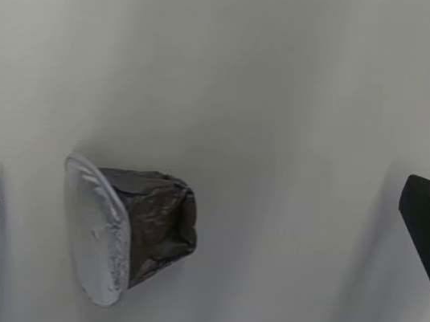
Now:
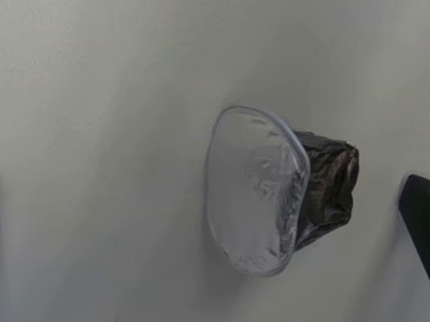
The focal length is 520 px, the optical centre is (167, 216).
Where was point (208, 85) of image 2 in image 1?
[52, 136]
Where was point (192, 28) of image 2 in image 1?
[29, 88]
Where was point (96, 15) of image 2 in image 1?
out of view
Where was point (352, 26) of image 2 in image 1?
[175, 76]
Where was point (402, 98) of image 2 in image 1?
[232, 136]
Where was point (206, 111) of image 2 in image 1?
[54, 159]
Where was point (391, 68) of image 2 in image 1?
[217, 111]
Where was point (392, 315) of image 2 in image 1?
out of view
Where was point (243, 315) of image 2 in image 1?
out of view
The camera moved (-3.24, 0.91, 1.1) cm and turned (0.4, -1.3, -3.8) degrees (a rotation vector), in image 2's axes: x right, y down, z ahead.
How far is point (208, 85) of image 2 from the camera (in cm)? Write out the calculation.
In image 1: (52, 136)
Lens distortion: small
Without the rotation = (52, 136) rotated by (-0.4, 1.3, 3.8) degrees = (70, 133)
Shift in x = 70 - 208 = -138 px
Pixels from centre = 70 - 167 = -97 px
Depth = (focal length · move right - pixels from centre · move ahead) / shift = (520 · (-3.24) - (-97) · 1.1) / (-138) = (-1684.8 - (-106.7)) / (-138) = -1578.1 / (-138) = 11.4 cm
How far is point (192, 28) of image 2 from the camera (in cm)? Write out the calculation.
In image 1: (29, 88)
Lens distortion: small
Without the rotation = (29, 88) rotated by (-0.4, 1.3, 3.8) degrees = (50, 84)
Shift in x = 50 - 192 = -142 px
Pixels from centre = 50 - 167 = -117 px
Depth = (focal length · move right - pixels from centre · move ahead) / shift = (520 · (-3.24) - (-117) · 1.1) / (-142) = (-1684.8 - (-128.7)) / (-142) = -1556.1 / (-142) = 11.0 cm
